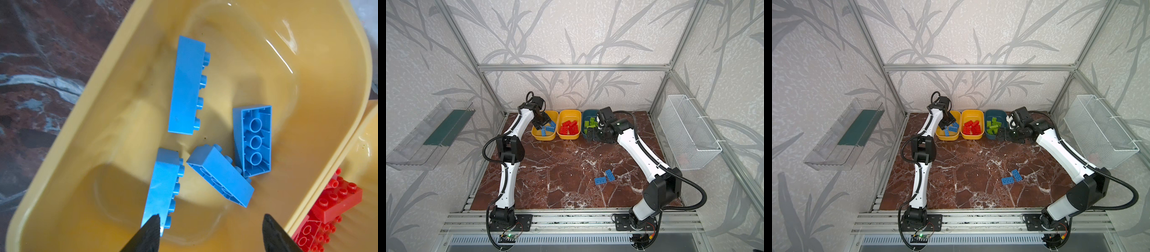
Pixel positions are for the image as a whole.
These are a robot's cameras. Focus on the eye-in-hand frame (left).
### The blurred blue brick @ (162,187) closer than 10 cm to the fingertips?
Yes

